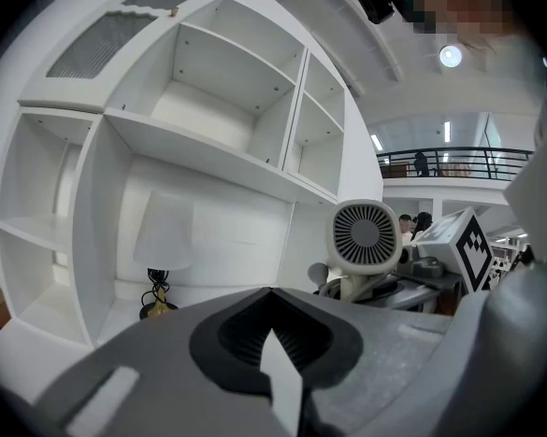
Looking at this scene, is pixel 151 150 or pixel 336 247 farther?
pixel 151 150

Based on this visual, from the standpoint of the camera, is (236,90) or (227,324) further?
(236,90)

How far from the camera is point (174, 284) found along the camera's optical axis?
1.371ft

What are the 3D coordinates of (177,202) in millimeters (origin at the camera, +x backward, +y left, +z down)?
(-282, 219, -38)

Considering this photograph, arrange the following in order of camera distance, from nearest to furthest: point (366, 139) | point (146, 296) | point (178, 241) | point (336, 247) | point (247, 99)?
point (336, 247) < point (178, 241) < point (146, 296) < point (247, 99) < point (366, 139)

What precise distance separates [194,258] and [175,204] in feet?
0.865

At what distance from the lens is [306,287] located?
55.1cm

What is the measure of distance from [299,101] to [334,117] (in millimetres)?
312

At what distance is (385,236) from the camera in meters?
0.105

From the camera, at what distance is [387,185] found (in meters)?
2.893

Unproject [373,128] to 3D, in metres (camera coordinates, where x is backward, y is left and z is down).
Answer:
(-3.920, -3.582, -3.211)

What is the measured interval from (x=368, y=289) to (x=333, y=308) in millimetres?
56

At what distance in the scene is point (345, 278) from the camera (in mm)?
124

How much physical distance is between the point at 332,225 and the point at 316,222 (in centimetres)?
46.8

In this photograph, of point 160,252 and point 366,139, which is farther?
point 366,139

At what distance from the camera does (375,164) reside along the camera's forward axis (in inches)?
59.52

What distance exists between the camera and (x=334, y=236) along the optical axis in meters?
0.118

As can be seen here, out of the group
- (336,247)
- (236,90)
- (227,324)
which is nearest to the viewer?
(227,324)

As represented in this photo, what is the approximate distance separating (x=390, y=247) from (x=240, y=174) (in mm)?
388

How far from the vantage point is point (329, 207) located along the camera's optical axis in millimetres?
536

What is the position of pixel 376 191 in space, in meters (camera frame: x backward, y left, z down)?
(-1.567, -1.316, -0.340)

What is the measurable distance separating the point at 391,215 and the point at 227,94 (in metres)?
0.631

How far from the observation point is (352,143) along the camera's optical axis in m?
1.072
